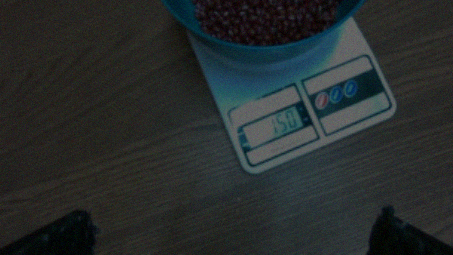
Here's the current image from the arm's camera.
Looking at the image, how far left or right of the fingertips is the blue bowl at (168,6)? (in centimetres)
4.6 left
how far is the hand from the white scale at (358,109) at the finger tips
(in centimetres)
20.9
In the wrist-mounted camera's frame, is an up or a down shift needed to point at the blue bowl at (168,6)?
up
